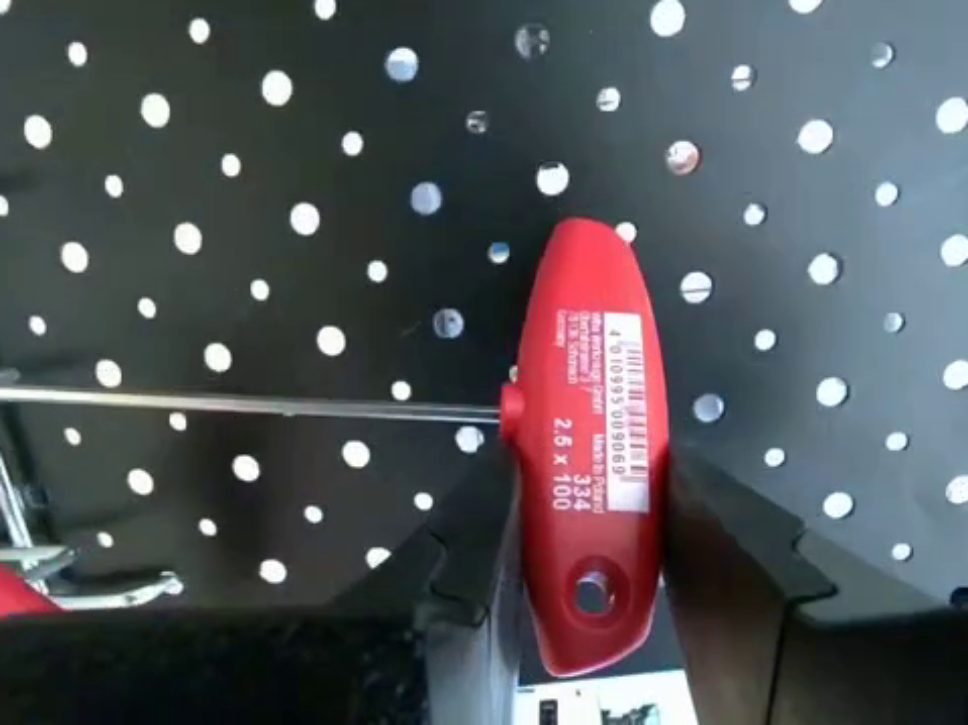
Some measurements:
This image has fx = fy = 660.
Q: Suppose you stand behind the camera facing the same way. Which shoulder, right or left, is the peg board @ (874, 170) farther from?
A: left
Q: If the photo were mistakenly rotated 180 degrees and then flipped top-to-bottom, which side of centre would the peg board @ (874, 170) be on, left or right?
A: left
